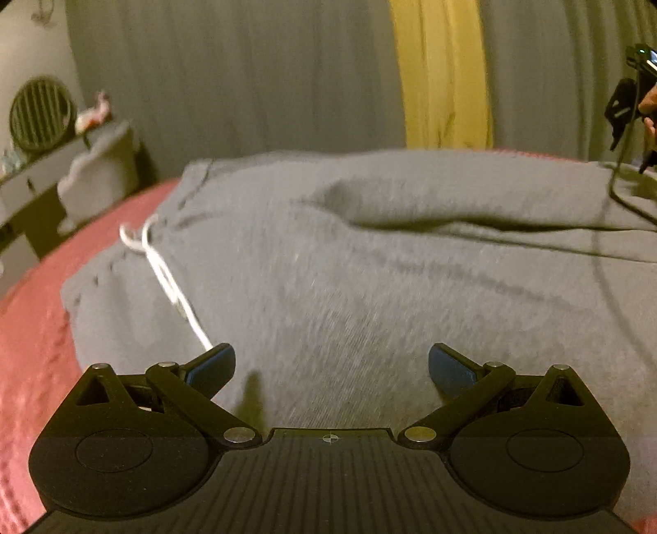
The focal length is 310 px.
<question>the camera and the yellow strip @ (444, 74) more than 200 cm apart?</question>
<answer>No.</answer>
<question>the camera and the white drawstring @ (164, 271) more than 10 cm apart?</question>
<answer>Yes.</answer>
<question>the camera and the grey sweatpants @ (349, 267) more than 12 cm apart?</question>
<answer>Yes.</answer>
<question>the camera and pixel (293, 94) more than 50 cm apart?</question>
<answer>Yes.</answer>
